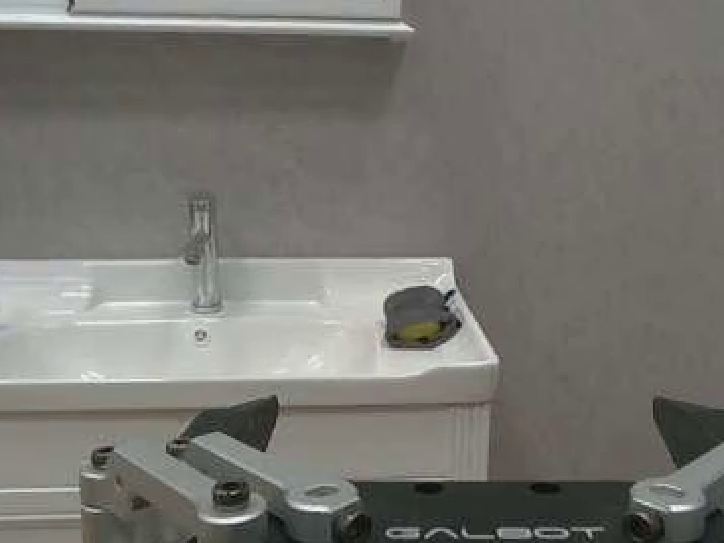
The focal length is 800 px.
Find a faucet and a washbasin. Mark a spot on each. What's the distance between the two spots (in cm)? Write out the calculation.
Faucet: at (201, 256), depth ≈ 118.1 cm
Washbasin: at (88, 335), depth ≈ 121.3 cm
Gap in the image plane ≈ 22.1 cm
Depth gap = 121.3 − 118.1 = 3.2 cm
Straight-line distance = √(gap in the image plane² + depth gap²) = √(22.1² + 3.2²) = 22.3 cm
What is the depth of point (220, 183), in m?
1.321
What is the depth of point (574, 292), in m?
1.423
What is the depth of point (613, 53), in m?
1.354
